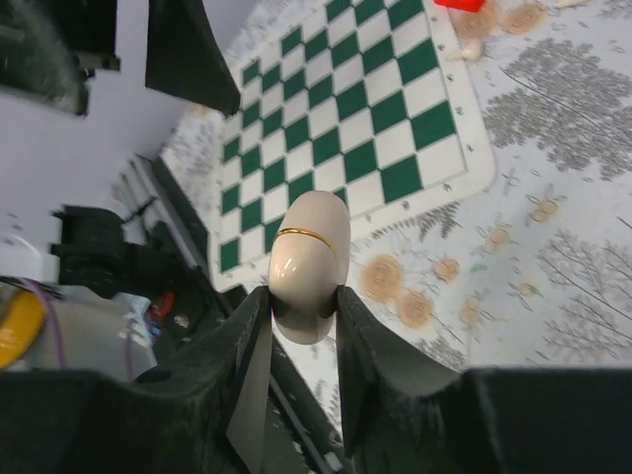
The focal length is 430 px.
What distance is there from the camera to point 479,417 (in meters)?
0.033

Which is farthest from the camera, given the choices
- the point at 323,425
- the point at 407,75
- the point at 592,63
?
the point at 407,75

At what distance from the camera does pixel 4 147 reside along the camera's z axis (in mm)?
642

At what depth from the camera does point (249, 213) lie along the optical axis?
0.495m

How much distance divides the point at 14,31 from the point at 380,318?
11.45 inches

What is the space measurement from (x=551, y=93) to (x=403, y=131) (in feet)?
0.391

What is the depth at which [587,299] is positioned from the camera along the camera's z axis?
26.2 centimetres

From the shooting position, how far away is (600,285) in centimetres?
25.9

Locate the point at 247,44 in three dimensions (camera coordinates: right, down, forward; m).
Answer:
(-0.099, -0.277, 0.615)

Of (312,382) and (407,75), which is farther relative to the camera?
(407,75)

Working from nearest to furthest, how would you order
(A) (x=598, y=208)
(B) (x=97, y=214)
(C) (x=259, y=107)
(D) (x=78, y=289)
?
(A) (x=598, y=208) < (B) (x=97, y=214) < (C) (x=259, y=107) < (D) (x=78, y=289)

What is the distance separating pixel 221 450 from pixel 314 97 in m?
0.460

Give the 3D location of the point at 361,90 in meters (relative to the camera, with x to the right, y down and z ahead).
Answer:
(0.046, -0.149, 0.437)

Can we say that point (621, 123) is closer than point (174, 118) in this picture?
Yes

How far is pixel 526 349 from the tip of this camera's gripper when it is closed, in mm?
194

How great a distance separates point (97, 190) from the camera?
0.762 metres

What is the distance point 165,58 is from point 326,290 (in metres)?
0.185

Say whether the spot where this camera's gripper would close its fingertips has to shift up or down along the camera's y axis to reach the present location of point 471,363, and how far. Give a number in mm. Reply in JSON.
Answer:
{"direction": "down", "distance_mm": 67}

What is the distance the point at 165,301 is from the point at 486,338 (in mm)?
389

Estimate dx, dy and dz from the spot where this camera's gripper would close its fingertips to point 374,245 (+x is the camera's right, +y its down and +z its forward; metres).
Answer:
(0.055, -0.013, 0.223)

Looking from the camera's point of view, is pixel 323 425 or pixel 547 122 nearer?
pixel 547 122

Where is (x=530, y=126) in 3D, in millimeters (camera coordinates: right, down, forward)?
(157, -81, 316)

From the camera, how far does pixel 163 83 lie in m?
0.249

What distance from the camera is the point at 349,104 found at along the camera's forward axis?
0.442m

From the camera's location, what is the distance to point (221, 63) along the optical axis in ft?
0.752

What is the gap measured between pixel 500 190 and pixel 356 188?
0.130 m

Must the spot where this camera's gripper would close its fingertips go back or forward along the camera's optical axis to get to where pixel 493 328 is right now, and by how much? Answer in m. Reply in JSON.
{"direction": "forward", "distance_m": 0.142}
